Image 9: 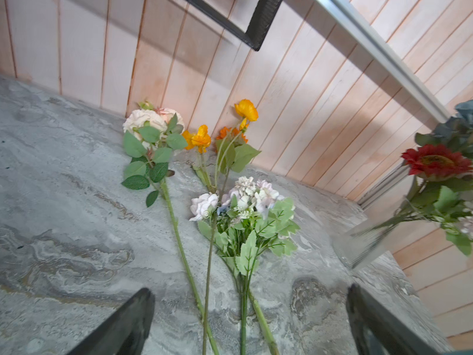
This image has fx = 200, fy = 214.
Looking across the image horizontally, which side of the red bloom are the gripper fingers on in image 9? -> Left.
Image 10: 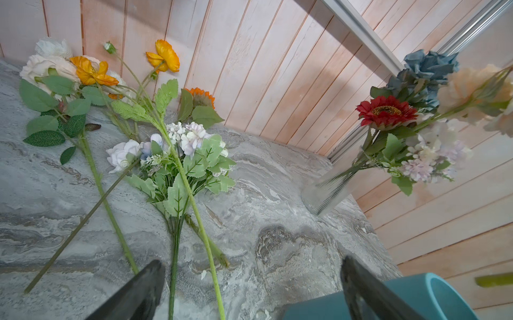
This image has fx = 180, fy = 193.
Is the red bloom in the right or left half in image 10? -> Right.
